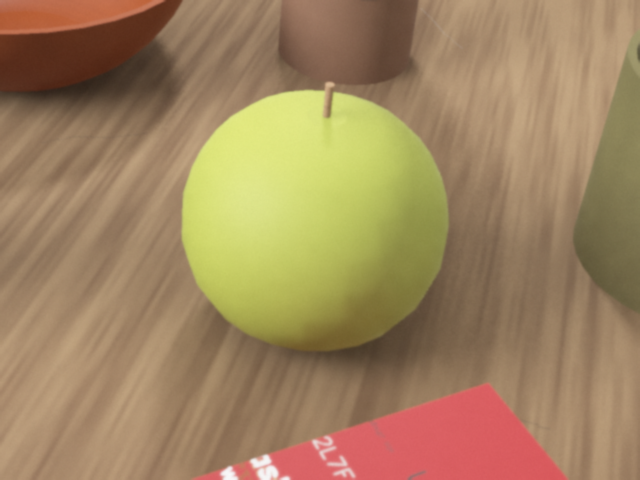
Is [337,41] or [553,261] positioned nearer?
[553,261]

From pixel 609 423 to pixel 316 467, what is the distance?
131mm

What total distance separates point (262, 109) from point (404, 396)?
95mm

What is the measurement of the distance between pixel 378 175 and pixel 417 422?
0.265 ft

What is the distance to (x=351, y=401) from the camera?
1.057ft

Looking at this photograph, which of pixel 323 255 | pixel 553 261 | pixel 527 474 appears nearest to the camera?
pixel 527 474

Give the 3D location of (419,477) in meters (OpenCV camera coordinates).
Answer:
(0.021, 0.050, 0.228)

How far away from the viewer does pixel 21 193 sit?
38.7cm

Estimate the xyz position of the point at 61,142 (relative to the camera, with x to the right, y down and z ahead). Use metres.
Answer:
(-0.099, -0.037, 0.415)

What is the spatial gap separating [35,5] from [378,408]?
0.27 metres

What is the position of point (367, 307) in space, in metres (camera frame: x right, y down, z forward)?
(0.013, 0.019, 0.301)

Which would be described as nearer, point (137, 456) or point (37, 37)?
point (137, 456)

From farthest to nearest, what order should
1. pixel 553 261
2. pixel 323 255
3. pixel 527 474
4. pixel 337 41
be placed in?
pixel 337 41
pixel 553 261
pixel 323 255
pixel 527 474

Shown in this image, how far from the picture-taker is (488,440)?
0.780ft

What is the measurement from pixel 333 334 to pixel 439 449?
0.08 m

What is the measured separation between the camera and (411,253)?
11.85 inches

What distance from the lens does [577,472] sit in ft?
1.01

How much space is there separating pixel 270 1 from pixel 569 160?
0.572 feet

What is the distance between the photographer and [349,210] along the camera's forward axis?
291 millimetres

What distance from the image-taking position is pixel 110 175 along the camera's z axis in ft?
1.32

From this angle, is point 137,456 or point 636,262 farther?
point 636,262

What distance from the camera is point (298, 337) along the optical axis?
30.8cm

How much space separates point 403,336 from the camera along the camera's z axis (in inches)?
13.65
